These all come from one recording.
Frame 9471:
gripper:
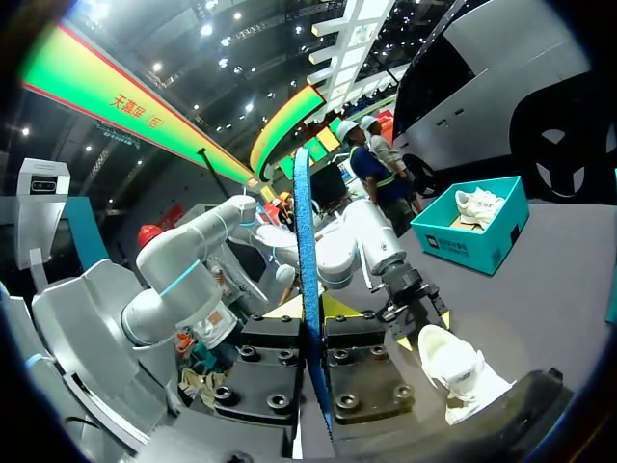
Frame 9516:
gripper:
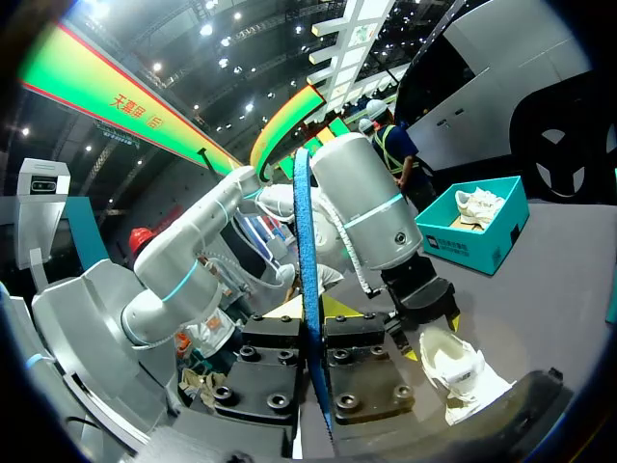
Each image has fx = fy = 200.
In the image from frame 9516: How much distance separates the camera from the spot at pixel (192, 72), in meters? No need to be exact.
approximately 3.5m

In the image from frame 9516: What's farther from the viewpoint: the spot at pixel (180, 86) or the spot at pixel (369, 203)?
the spot at pixel (180, 86)

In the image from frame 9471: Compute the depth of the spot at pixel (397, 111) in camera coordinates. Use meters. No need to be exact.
approximately 2.7m

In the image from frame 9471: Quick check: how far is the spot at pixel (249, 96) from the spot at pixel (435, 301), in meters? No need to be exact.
approximately 7.1m

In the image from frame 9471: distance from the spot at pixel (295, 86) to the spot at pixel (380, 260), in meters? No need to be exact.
approximately 7.5m

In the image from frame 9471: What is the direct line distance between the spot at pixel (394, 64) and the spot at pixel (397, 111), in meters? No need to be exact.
approximately 5.7m

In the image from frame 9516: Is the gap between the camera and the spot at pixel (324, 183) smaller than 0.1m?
nope

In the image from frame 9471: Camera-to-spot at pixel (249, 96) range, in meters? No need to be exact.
approximately 5.5m

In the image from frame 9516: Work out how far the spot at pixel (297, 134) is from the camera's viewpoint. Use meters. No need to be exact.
approximately 7.3m

